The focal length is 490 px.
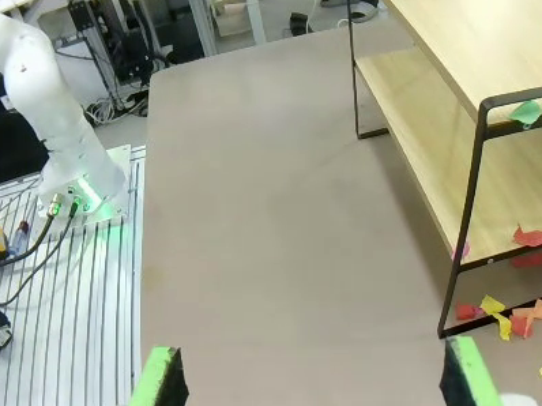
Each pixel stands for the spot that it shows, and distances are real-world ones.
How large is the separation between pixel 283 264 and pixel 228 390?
0.199 meters

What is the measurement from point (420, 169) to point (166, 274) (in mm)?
401

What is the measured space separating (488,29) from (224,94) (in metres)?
0.667

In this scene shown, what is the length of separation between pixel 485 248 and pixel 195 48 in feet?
7.493

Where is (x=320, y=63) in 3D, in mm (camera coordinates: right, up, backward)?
(106, 301, -1026)

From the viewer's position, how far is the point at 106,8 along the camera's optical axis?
7.572ft

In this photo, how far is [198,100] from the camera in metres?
1.015

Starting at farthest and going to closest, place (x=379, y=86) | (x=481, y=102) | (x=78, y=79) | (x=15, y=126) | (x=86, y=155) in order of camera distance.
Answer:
1. (x=78, y=79)
2. (x=15, y=126)
3. (x=86, y=155)
4. (x=379, y=86)
5. (x=481, y=102)

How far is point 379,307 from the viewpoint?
2.064 ft

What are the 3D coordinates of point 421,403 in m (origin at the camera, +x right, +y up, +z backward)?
(0.178, -0.239, -0.531)

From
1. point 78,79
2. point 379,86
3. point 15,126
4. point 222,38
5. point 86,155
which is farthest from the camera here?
point 222,38

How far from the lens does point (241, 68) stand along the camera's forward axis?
106.2 centimetres

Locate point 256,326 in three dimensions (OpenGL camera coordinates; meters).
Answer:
(-0.020, -0.165, -0.644)

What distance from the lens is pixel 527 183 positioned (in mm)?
517

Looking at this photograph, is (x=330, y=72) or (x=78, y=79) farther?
(x=78, y=79)

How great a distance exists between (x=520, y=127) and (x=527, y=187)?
0.210 metres

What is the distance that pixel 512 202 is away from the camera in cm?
50.4

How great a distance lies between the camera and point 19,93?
2.493 feet

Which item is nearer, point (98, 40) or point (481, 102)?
point (481, 102)

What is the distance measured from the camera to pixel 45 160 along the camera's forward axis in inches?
93.24

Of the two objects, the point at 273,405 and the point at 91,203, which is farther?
the point at 91,203

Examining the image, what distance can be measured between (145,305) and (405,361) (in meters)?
0.376

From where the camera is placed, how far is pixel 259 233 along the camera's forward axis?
750 mm
